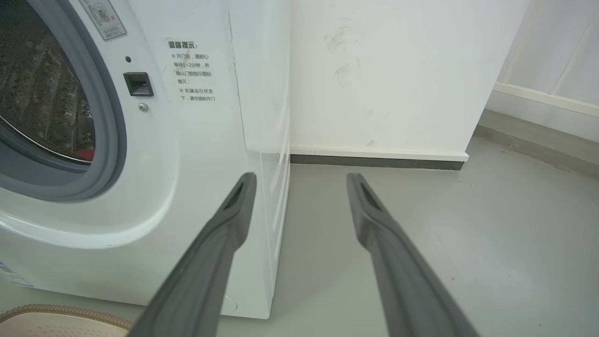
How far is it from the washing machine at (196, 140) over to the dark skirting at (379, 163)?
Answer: 81 cm
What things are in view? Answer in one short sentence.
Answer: A white front-loading washing machine, part of a woven-looking basket, a white wall, a grey floor and two gripper fingers are in view.
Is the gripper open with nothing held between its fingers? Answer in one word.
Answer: Yes
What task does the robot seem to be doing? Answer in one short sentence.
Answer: It seems to be doing a laundry task, such as loading or unloading clothes.
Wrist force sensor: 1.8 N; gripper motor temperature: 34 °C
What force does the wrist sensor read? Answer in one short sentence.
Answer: The wrist sensor reads a force of 1.8 N.
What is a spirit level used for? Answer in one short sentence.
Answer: A spirit level is used to check whether a surface is perfectly horizontal or vertical.
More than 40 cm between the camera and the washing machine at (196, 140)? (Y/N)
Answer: N
